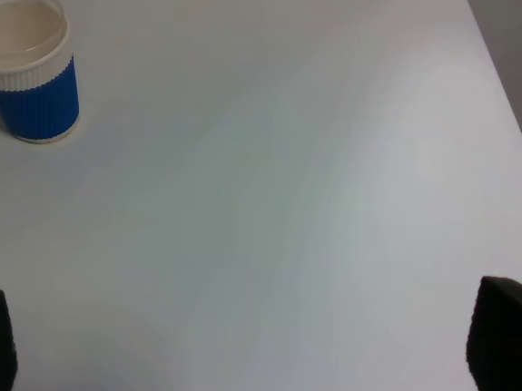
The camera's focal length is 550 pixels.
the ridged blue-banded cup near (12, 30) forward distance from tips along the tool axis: 30 cm.
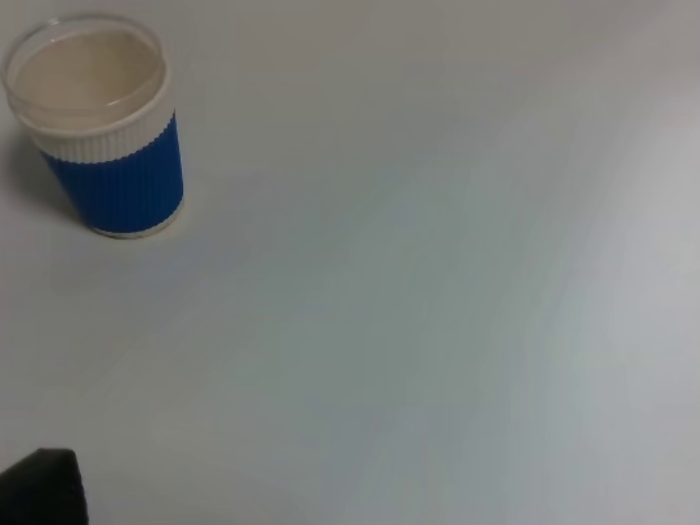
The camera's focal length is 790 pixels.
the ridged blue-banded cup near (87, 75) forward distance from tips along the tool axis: 30 cm.
